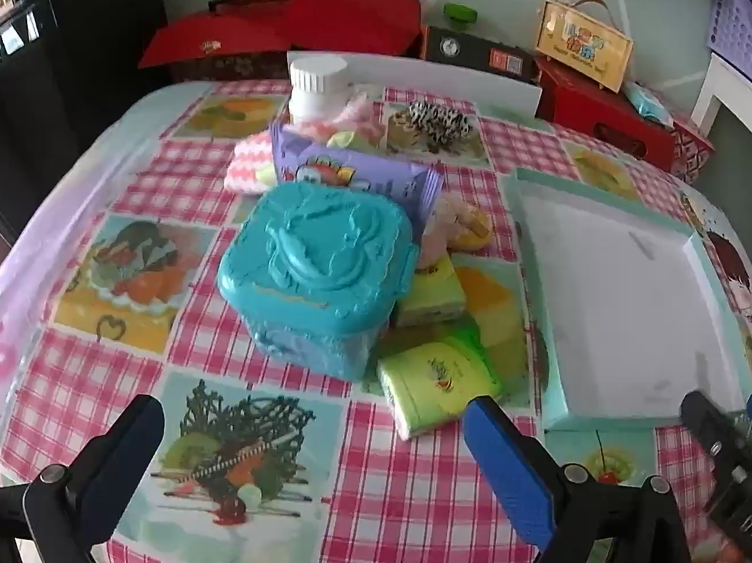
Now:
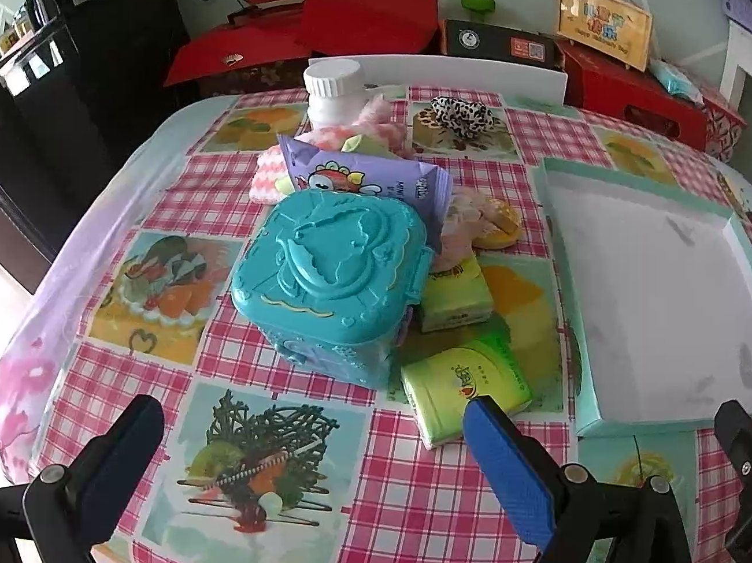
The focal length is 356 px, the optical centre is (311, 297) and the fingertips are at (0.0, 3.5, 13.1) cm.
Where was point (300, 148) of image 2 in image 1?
[291, 140]
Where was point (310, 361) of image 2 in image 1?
[289, 352]
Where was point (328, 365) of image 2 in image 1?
[308, 356]
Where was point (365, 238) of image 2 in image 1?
[356, 232]
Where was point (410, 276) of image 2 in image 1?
[399, 272]
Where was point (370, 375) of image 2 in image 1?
[349, 367]
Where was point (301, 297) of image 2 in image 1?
[294, 287]
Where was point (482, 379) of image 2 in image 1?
[457, 372]
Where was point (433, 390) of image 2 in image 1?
[410, 383]
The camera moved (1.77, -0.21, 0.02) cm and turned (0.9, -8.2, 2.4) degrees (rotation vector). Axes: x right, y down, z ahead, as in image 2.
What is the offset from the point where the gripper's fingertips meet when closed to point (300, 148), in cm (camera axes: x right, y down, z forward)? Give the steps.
Same point in image 1: (291, 140)
Lens distortion: small
Corrected for the turn = (291, 140) rotated by (-0.9, 8.2, -2.4) degrees = (336, 146)
Parallax in x = 336 - 300 = 36 px
Pixels from centre = 336 - 311 = 25 px
Depth = (focal length × move right - pixels from centre × move ahead) / parallax = (356 × 1.77 - 25 × 0.02) / 36 = (630.12 - 0.5) / 36 = 629.62 / 36 = 17.5 cm
Right of the camera ≈ -0.5 cm
Down from the camera ≈ -7.8 cm
Offset = (right, down, depth) - fingertips = (-0.5, -7.8, 17.5) - (0.0, 3.5, 13.1) = (-0.5, -11.3, 4.4) cm
Would the fingertips close on that exact spot? no
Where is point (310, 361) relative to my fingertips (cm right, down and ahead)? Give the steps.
Same point in image 1: (289, 352)
Lens distortion: small
Corrected for the turn = (289, 352) rotated by (-0.9, 8.2, -2.4) degrees = (342, 358)
Parallax in x = 342 - 310 = 32 px
Pixels from centre = 342 - 311 = 31 px
Depth = (focal length × move right - pixels from centre × move ahead) / parallax = (356 × 1.77 - 31 × 0.02) / 32 = (630.12 - 0.62) / 32 = 629.5 / 32 = 19.7 cm
Right of the camera = (x - centre x) × depth / focal length = (310 - 311) × 19.7 / 356 = -0.1 cm
Down from the camera = (y - centre y) × depth / focal length = (361 - 297) × 19.7 / 356 = 3.5 cm
Offset = (right, down, depth) - fingertips = (-0.1, 3.5, 19.7) - (0.0, 3.5, 13.1) = (-0.1, 0.0, 6.6) cm
Would the fingertips close on that exact spot? no
